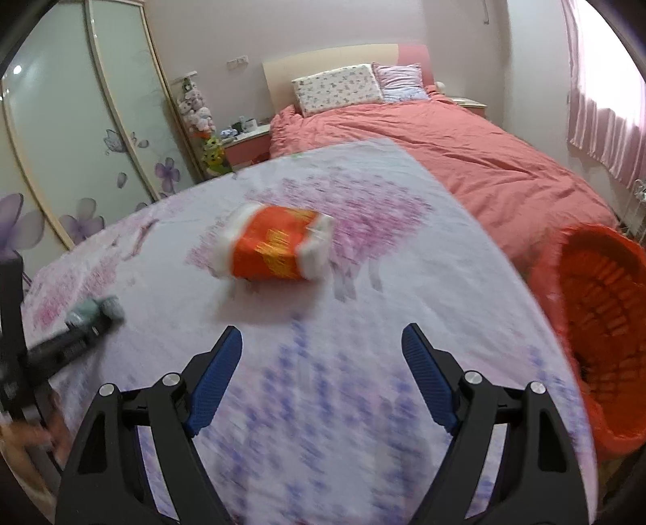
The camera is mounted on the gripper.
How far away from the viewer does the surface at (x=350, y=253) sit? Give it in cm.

20.8

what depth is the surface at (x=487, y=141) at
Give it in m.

0.933

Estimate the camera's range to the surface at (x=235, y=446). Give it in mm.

113

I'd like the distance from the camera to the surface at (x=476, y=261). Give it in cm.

17.3

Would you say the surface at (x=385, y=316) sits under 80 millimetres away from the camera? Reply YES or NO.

NO

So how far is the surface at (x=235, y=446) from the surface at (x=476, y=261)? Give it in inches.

8.5

